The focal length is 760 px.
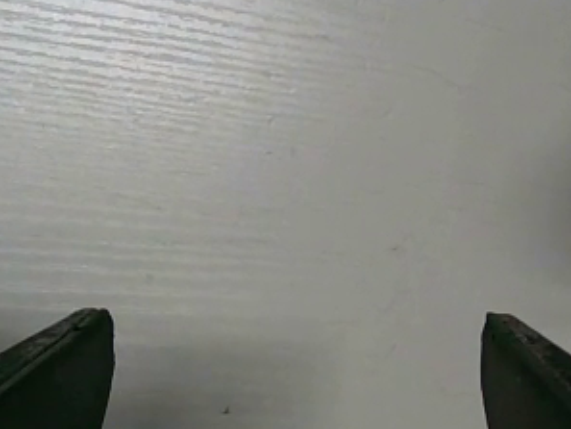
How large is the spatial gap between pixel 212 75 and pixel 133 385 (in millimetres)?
92

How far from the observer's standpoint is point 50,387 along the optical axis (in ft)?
0.39

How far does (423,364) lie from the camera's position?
25.7 centimetres

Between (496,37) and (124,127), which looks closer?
(124,127)

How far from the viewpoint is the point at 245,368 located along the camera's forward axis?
231 mm

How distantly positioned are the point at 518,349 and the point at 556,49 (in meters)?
0.18

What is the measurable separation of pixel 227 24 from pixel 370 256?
85mm

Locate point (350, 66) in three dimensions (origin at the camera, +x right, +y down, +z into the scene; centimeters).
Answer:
(2.1, -4.6, 23.9)

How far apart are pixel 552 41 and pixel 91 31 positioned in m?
0.16

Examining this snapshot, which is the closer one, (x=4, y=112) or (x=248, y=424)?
(x=4, y=112)

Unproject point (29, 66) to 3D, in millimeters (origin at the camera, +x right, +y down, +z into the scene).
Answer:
(-67, -39, 202)

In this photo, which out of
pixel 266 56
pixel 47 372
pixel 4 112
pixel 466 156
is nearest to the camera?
pixel 47 372

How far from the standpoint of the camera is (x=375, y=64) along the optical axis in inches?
9.53

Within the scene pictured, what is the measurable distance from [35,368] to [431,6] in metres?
0.18

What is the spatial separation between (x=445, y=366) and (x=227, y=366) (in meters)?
0.08

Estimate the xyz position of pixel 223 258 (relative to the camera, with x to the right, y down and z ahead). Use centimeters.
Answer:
(-1.8, 1.3, 22.6)

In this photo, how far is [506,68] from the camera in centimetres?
26.2

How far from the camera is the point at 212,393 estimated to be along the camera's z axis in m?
0.23

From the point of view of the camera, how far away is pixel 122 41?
0.21m

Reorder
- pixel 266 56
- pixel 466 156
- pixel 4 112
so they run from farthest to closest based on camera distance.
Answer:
pixel 466 156 → pixel 266 56 → pixel 4 112

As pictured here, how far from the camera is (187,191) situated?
0.22 metres

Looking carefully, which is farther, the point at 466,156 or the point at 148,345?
the point at 466,156

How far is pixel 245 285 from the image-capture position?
230mm
